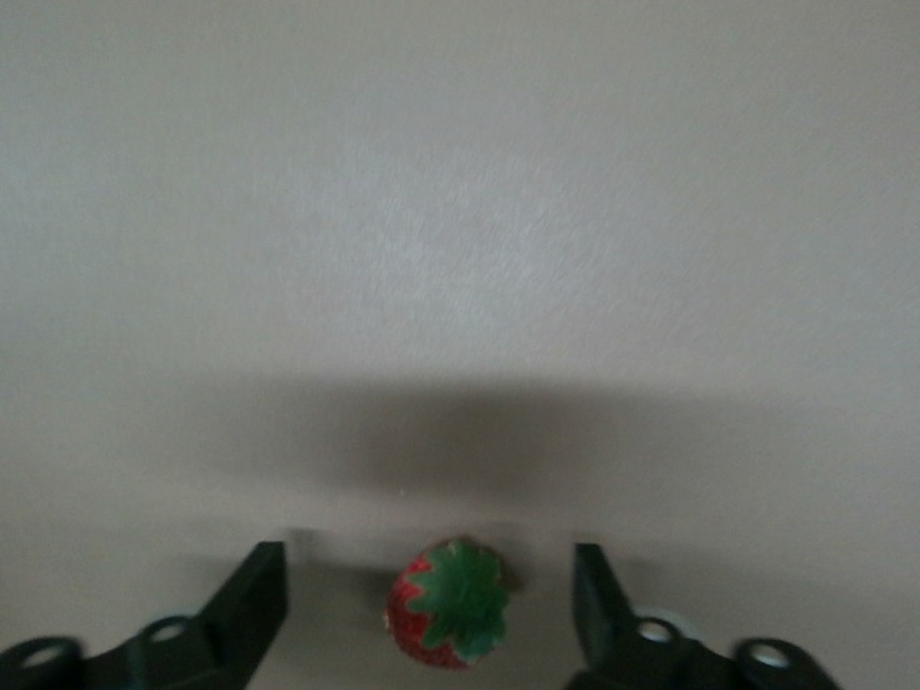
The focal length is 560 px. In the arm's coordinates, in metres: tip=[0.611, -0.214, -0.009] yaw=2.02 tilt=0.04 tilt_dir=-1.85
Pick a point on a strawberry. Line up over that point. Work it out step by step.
Strawberry: pixel (449, 600)
Going straight down, the gripper lands at: (429, 561)
Gap right in the picture ~ 0.007 m
Gap up in the picture ~ 0.001 m
Picture right, in the arm's axes = (cos(yaw), sin(yaw)) = (cos(2.02), sin(2.02)) = (-0.434, 0.901)
Picture up, in the arm's axes = (-sin(yaw), cos(yaw)) = (-0.901, -0.434)
Move = gap right * picture right + gap up * picture up = 0.007 * (-0.434, 0.901) + 0.001 * (-0.901, -0.434) = (-0.004, 0.006) m
New position = tip + move = (0.611, -0.214) + (-0.004, 0.006) = (0.607, -0.208) m
Length of the move = sqrt((-0.004)**2 + 0.006**2) = 0.007 m
Lined up before the move (within 0.02 m)? 0.007 < 0.02, so yes
